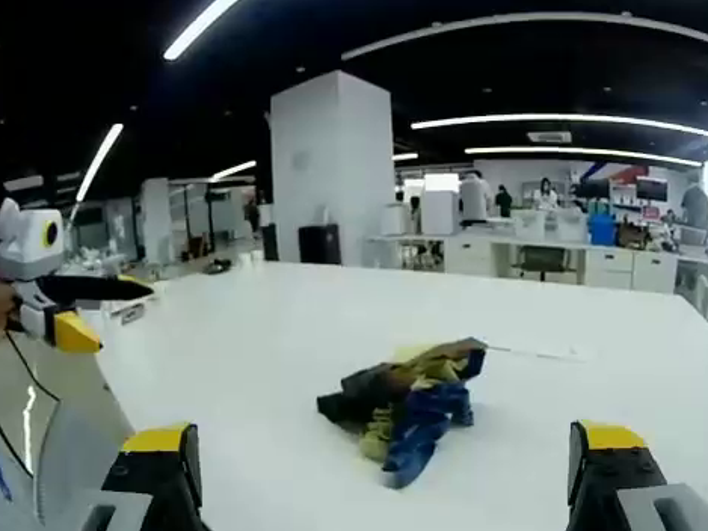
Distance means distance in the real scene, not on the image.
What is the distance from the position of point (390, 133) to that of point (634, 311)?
349.2 centimetres

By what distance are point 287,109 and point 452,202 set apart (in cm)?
216.2

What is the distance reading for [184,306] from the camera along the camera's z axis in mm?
1084

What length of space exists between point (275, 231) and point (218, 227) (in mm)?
2937

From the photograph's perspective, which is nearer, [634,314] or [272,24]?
[634,314]

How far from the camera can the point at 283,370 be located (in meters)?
0.59

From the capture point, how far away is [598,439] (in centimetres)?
7.1

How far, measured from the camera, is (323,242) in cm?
304.4

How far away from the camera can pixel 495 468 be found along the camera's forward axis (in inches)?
11.34

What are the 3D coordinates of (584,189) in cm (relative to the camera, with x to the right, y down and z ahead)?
(434.2, -155.7, 481.6)

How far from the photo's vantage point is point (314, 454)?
13.91 inches

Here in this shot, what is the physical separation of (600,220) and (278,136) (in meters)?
3.36

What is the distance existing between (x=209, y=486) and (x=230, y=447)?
0.08 meters

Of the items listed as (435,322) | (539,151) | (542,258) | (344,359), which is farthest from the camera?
(539,151)

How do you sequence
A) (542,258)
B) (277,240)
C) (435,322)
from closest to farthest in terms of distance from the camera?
1. (435,322)
2. (542,258)
3. (277,240)

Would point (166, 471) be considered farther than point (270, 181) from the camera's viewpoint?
No

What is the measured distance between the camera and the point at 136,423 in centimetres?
39.7

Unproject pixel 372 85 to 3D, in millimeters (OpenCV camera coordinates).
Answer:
(168, -2126, 3330)

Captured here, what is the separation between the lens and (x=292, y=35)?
7.679 ft

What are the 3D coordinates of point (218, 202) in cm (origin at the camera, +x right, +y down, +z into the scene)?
(-282.8, -132.1, 614.3)

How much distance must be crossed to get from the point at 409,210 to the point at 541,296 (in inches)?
83.88

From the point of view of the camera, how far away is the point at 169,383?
1.746 ft

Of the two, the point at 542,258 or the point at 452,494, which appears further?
the point at 542,258
